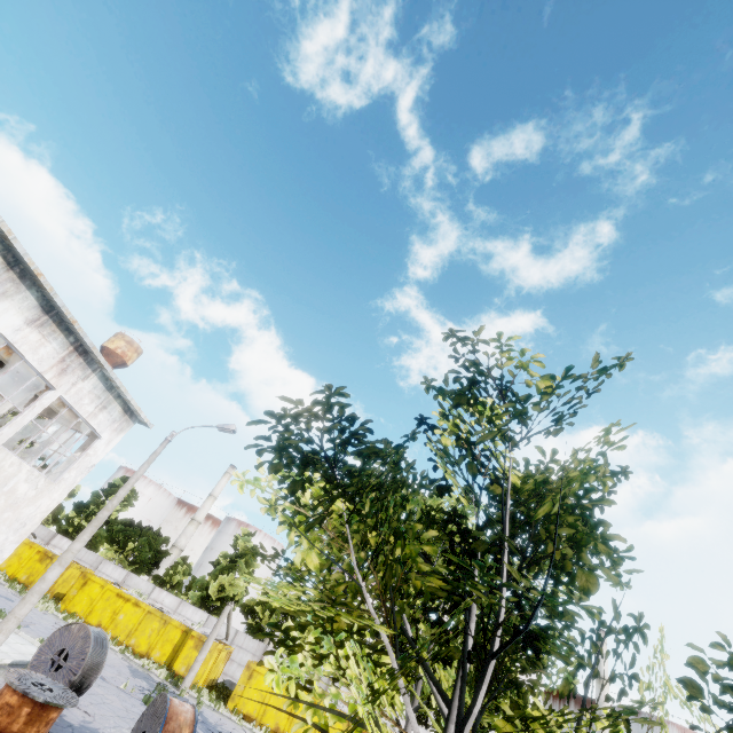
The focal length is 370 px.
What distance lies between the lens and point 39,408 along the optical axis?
14922 millimetres

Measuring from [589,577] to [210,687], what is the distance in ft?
110

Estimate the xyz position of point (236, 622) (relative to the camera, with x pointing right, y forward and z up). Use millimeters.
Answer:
(-20705, 58375, -40771)

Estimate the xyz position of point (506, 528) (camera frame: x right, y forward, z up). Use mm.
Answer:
(1414, 3693, -1633)

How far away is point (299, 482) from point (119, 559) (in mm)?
43907

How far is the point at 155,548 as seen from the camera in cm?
3912

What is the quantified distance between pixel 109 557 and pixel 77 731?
3243 cm

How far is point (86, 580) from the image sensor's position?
26984mm

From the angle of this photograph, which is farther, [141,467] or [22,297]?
[141,467]

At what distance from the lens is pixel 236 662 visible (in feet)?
98.8

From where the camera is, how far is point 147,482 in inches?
2734

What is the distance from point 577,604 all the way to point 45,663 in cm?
1710

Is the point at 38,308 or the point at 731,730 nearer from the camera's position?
the point at 731,730

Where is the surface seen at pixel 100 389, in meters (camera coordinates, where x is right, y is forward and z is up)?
(-12.60, 17.34, -1.11)

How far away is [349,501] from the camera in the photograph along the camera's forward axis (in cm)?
507

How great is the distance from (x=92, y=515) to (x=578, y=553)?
4821 centimetres

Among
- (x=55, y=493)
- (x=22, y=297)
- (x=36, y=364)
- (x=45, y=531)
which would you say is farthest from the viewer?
(x=45, y=531)

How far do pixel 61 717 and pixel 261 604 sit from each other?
1039 inches

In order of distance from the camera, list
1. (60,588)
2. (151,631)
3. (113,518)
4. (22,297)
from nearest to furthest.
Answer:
(22,297), (151,631), (60,588), (113,518)

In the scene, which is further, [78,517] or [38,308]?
[78,517]

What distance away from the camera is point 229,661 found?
30.1 m

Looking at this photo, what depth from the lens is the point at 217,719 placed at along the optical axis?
65.5 feet

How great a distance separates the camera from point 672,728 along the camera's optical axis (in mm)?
51656
